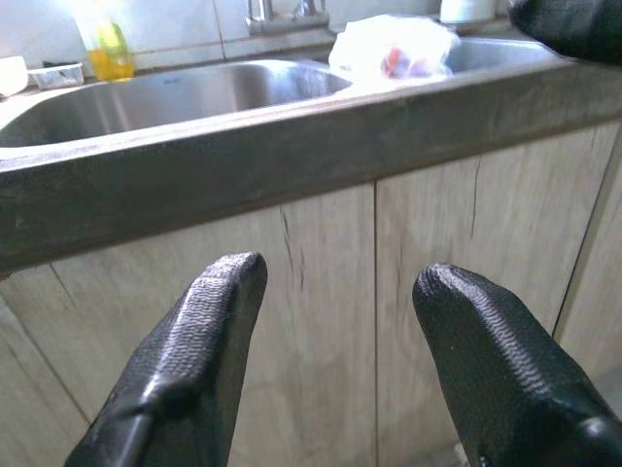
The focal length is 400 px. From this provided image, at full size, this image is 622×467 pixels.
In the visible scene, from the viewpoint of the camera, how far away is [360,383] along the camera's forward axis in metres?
0.650

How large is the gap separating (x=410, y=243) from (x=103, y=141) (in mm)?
376

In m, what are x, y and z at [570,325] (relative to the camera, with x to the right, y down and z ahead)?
(0.510, 0.179, 0.784)

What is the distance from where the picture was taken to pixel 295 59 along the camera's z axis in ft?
2.527

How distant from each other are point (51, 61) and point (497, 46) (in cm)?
84.8

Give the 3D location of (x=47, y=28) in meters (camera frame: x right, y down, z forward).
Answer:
(-0.492, -0.381, 0.731)

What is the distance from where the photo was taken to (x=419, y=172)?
472 mm

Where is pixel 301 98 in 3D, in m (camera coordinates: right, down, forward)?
(-0.022, -0.252, 0.733)

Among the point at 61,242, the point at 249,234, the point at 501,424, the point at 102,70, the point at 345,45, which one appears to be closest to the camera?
the point at 501,424

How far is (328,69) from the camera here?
62.9cm

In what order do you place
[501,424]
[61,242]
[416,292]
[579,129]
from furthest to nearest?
1. [579,129]
2. [61,242]
3. [416,292]
4. [501,424]

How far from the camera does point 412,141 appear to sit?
429 mm

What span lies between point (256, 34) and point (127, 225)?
1.788ft

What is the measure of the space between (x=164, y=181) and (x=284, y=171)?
0.371ft

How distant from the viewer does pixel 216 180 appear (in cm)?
37.7

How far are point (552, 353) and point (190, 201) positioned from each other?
35.6 centimetres

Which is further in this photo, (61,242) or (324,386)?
(324,386)

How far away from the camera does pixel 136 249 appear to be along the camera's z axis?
406 mm

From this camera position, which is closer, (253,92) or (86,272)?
(86,272)

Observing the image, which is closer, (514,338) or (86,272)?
(514,338)

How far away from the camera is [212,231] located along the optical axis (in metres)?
0.423

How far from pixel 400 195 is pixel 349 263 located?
0.108 m

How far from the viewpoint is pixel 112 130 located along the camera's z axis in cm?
75.4
